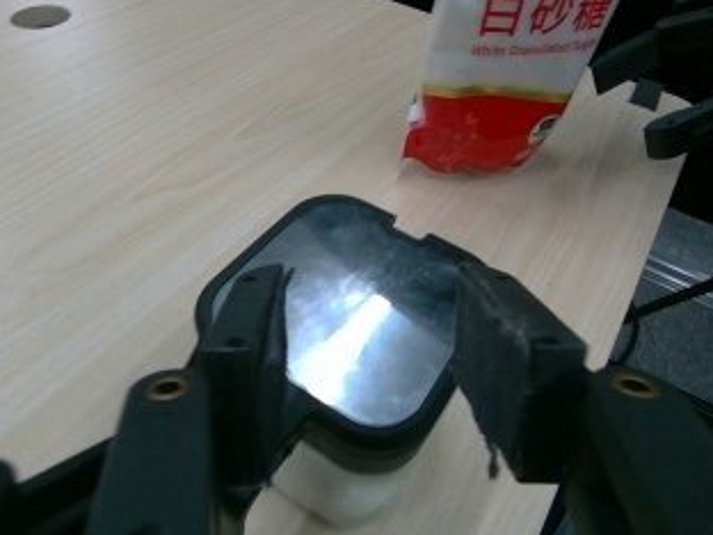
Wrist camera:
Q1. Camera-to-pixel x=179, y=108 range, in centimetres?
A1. Depth: 35.1 cm.

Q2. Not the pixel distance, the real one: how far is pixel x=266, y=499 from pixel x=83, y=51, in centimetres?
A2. That's roughly 38.3 cm.

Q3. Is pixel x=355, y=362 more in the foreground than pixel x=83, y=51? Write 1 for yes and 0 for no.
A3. 1

